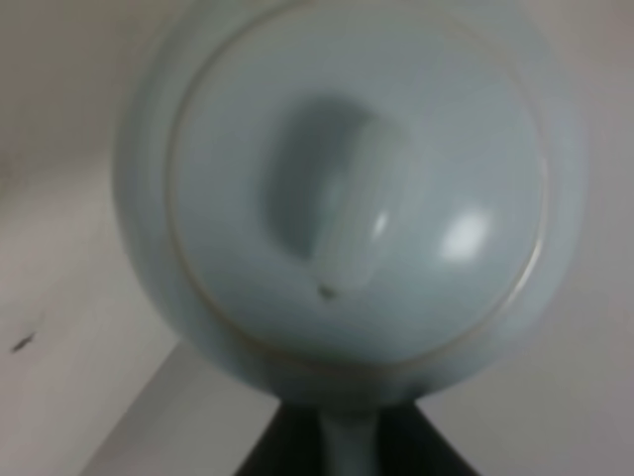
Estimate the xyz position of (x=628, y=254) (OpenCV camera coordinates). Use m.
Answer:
(0.225, 0.009, 0.433)

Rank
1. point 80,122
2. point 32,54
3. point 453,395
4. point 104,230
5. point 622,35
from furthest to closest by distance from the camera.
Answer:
point 453,395
point 622,35
point 104,230
point 80,122
point 32,54

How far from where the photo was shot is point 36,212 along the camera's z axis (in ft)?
0.70

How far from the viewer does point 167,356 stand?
497 mm

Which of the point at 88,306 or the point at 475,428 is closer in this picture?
the point at 88,306

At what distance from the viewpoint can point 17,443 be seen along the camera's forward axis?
0.36m

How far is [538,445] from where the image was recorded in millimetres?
492

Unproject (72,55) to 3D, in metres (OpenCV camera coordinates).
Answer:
(-0.070, -0.054, 0.175)

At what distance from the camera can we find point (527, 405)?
1.588ft

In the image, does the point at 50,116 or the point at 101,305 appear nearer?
the point at 50,116

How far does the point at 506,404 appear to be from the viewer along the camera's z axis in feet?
1.59

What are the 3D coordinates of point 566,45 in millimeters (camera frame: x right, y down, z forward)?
(154, -121, 370)

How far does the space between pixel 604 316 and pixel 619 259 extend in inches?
1.92

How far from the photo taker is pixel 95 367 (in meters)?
0.38

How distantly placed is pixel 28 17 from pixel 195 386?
390 mm

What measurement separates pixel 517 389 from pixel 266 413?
204 mm

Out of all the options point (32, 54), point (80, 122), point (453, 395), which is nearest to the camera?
point (32, 54)

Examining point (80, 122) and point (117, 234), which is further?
point (117, 234)

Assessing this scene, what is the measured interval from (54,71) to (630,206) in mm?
371

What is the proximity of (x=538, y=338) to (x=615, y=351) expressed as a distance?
58 mm

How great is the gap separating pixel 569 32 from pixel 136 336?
0.34 metres

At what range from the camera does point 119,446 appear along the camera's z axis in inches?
20.31

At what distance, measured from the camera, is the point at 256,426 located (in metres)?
0.50
